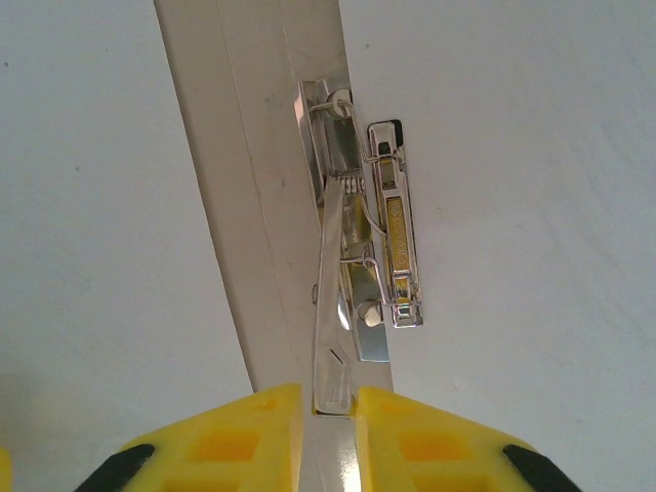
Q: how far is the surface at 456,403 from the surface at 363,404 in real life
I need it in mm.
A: 94
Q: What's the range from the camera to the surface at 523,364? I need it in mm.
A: 149
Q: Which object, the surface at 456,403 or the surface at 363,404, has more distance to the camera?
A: surface at 456,403
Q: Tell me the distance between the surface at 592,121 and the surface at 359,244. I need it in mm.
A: 80
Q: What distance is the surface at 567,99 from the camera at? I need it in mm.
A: 120
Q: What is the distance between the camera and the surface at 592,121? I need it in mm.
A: 121
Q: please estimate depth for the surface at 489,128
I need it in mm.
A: 125
